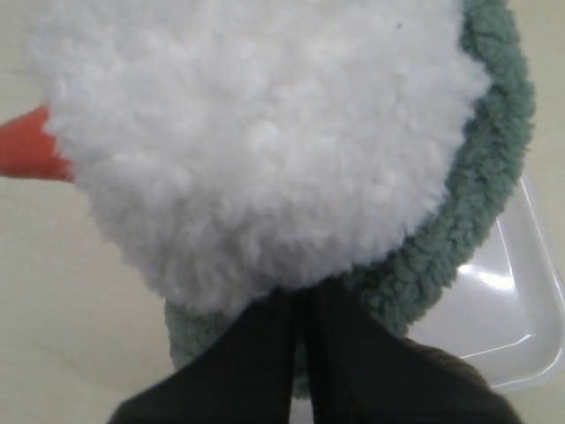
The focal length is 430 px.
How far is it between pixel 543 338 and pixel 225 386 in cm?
23.5

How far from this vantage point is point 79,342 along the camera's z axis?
0.842 feet

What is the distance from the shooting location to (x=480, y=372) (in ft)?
0.774

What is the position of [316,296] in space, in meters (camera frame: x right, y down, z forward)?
(0.008, 0.022, 0.096)

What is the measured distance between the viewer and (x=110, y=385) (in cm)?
25.2

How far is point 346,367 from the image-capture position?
0.219 ft

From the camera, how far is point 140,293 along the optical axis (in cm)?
25.7

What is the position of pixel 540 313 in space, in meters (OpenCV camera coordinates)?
(0.140, 0.063, 0.238)

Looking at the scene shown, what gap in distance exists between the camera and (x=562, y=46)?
0.257m

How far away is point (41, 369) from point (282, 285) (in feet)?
0.736

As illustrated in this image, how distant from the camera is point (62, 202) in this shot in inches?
10.55

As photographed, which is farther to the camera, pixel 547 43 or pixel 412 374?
pixel 547 43

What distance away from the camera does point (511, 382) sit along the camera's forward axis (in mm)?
233

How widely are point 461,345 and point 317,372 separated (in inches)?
7.02

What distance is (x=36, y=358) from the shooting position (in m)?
0.257

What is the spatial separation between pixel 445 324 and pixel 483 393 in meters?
0.201

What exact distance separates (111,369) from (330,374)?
8.90 inches

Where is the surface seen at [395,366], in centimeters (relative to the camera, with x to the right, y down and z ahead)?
(1.7, 2.6, 6.7)

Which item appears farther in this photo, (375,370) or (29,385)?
(29,385)

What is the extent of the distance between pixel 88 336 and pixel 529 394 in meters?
0.247
